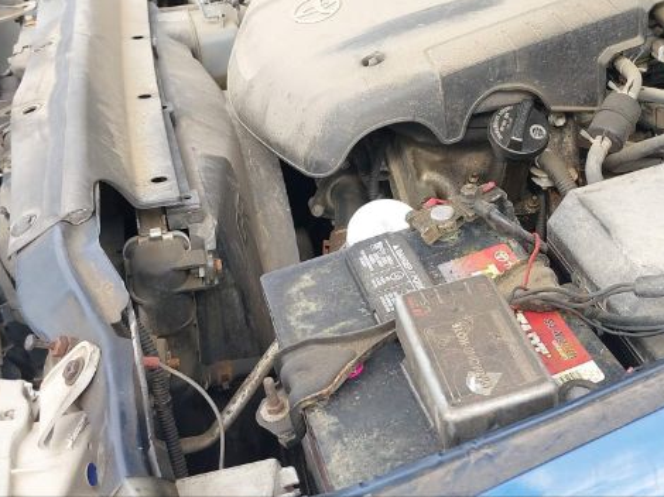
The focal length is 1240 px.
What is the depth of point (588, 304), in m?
0.980
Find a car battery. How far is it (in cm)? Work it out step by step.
Location: (382, 379)
Edge pixels: (280, 381), (582, 322)
Size in the image = sqrt((582 - 280)^2 + (381 - 322)^2) = 308 px
Physical size ≈ 24.2 cm
Depth = focal length * physical size / size in the image = 1240 * 24.2 / 308 = 97.4 cm
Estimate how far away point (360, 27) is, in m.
1.303
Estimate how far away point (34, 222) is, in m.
1.089
